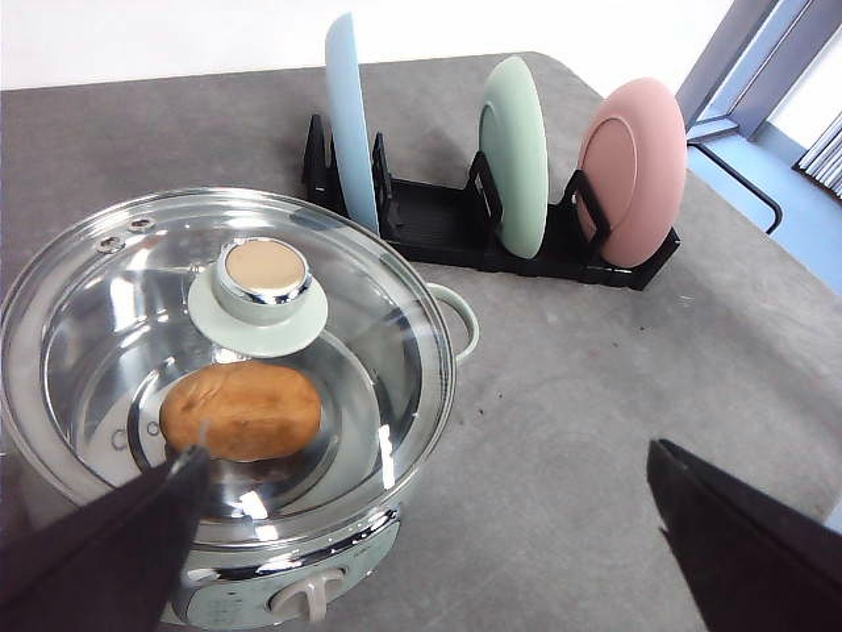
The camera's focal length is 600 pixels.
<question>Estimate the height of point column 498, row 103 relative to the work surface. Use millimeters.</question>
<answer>177</answer>
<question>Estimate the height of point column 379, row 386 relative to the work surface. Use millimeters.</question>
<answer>60</answer>
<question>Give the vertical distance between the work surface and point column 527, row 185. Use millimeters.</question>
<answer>133</answer>
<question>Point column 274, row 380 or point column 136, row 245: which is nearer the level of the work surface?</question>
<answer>point column 274, row 380</answer>
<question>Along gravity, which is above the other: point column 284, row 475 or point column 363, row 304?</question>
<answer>point column 363, row 304</answer>
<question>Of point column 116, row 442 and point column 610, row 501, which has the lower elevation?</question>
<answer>point column 610, row 501</answer>
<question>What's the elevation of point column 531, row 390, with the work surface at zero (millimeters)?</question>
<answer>0</answer>
